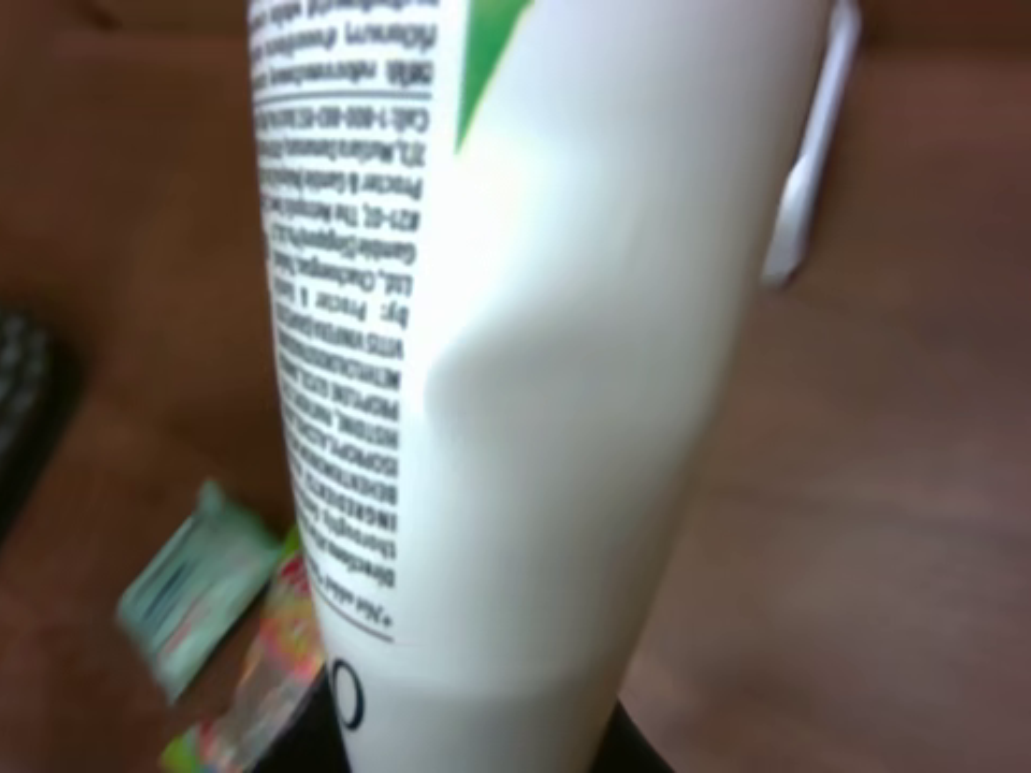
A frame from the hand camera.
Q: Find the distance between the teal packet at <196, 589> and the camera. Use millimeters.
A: 432 mm
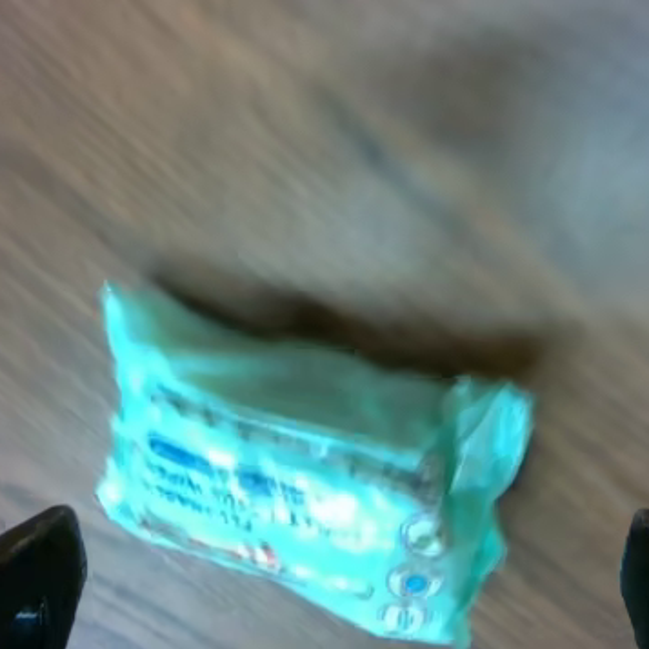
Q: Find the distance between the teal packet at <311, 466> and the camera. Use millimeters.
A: 144 mm
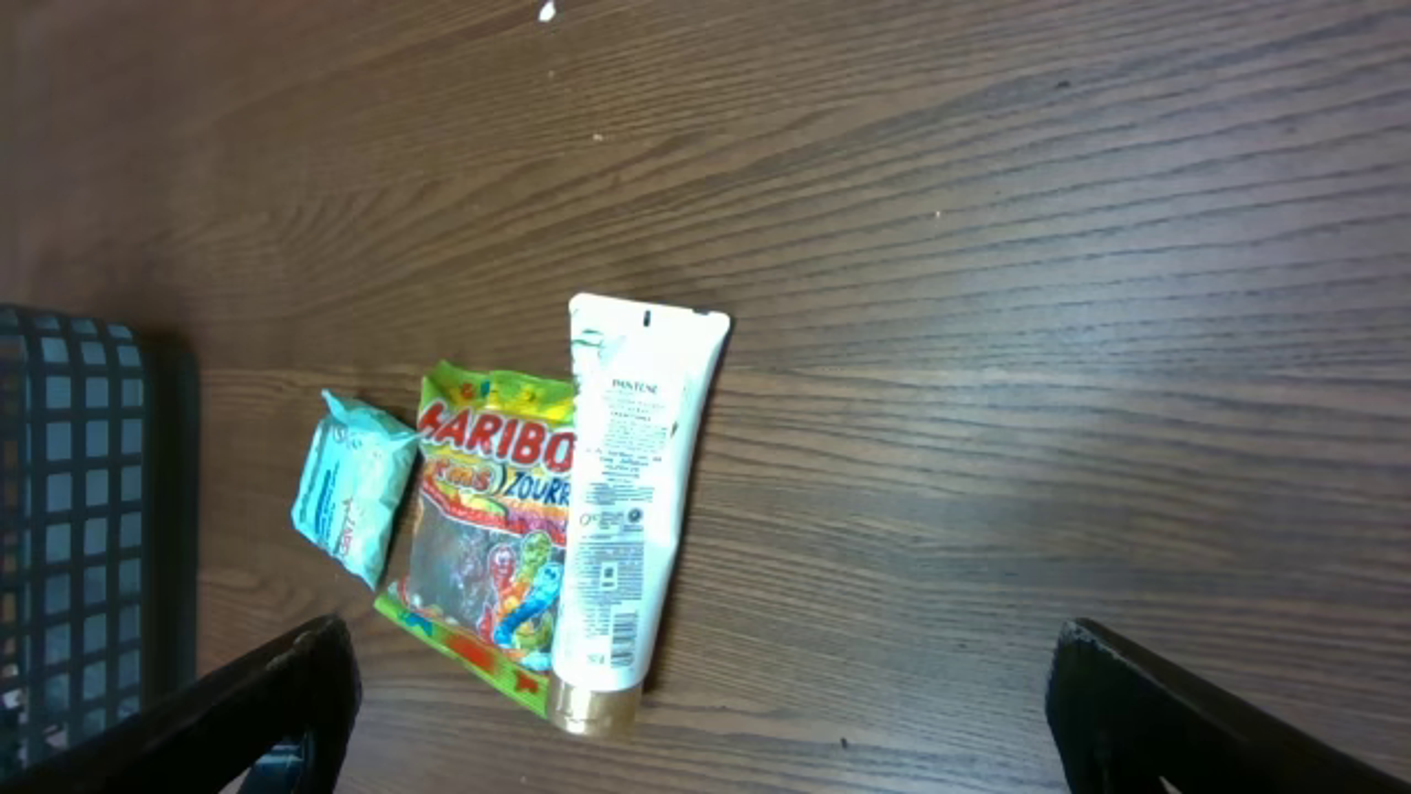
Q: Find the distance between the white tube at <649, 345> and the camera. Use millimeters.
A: 345 mm
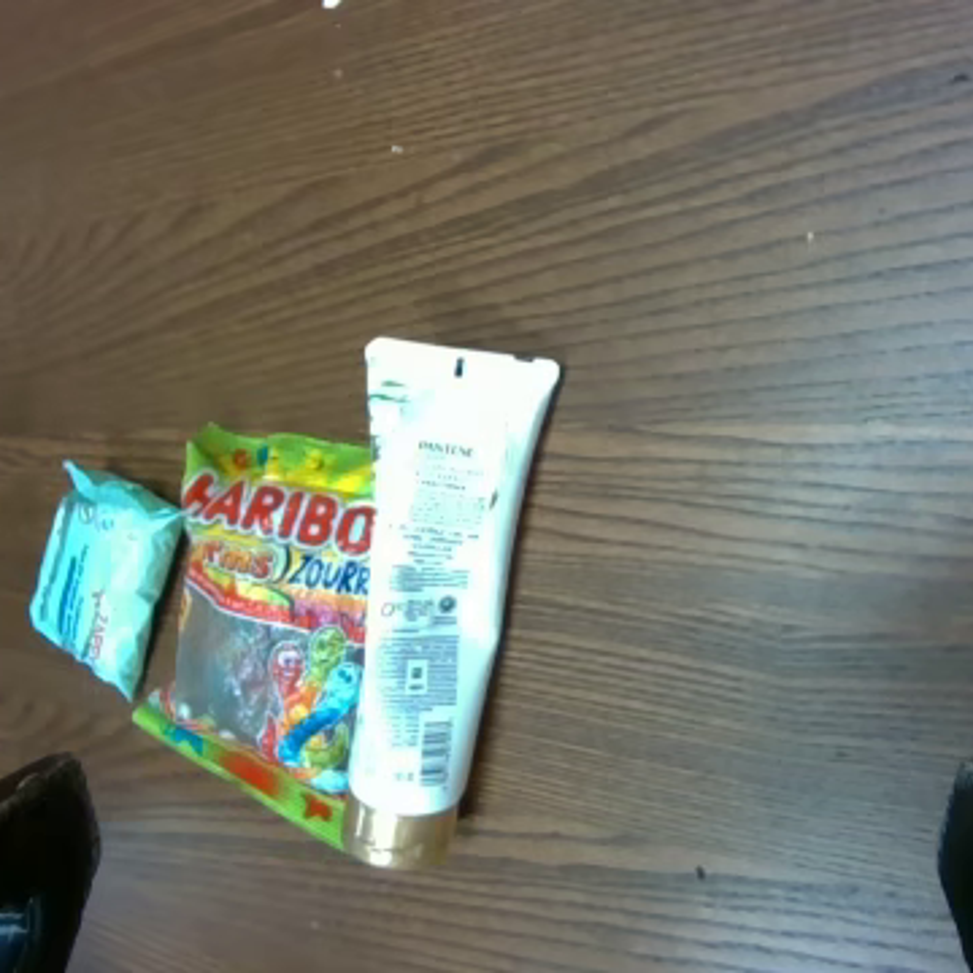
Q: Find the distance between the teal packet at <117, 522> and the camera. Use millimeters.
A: 448 mm
